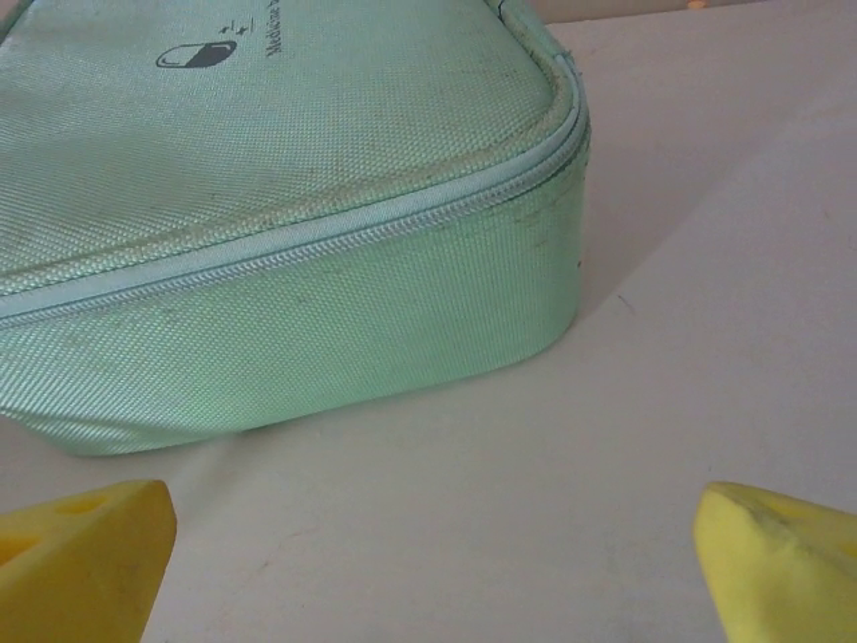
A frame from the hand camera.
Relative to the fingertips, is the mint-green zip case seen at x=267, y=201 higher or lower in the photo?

Higher

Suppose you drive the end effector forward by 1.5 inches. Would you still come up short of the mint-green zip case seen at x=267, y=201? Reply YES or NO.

YES

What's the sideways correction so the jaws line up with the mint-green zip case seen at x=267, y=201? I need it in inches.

1.7 inches left

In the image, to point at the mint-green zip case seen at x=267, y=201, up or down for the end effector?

Up

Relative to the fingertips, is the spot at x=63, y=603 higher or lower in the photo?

Lower

